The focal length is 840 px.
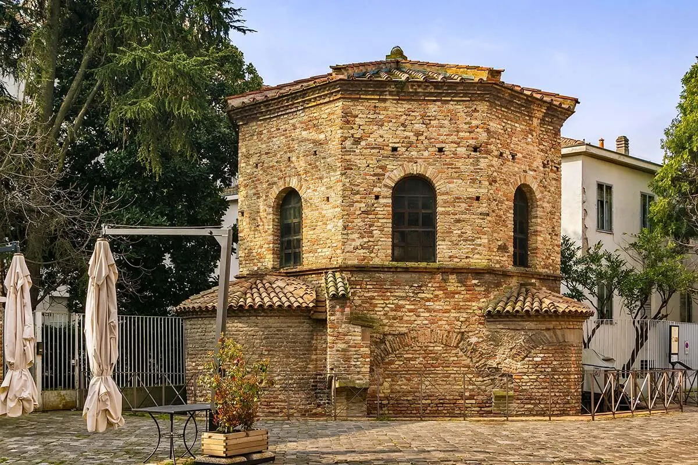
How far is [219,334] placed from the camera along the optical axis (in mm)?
11625

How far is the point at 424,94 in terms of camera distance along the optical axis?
17.9 meters

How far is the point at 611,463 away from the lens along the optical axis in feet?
36.5

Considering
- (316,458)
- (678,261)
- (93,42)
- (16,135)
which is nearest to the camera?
(316,458)

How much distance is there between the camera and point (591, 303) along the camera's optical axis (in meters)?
25.0

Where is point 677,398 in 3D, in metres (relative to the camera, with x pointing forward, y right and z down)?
(22.28, 8.71, 4.40)

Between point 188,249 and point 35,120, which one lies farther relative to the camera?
point 188,249

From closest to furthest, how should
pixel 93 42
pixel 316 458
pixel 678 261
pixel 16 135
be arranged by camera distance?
pixel 316 458, pixel 16 135, pixel 93 42, pixel 678 261

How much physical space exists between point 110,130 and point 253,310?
21.8ft

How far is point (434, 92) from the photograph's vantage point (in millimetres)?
17844

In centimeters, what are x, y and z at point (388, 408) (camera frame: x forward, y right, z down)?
(1741, 82, 365)

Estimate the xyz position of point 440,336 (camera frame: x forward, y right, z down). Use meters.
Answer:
(17.58, 1.91, 2.18)

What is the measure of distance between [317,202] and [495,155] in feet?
13.0

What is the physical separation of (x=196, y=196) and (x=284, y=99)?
5.72 meters

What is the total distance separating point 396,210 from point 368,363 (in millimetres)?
3414

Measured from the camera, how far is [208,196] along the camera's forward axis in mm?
23625

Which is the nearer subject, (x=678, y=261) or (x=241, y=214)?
(x=241, y=214)

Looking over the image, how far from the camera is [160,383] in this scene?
785 inches

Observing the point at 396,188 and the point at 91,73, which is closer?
the point at 396,188

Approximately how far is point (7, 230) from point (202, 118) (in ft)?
17.6

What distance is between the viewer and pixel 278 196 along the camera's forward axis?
63.0ft

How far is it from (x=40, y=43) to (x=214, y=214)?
6.42m

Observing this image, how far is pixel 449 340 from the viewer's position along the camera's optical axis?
1756 cm
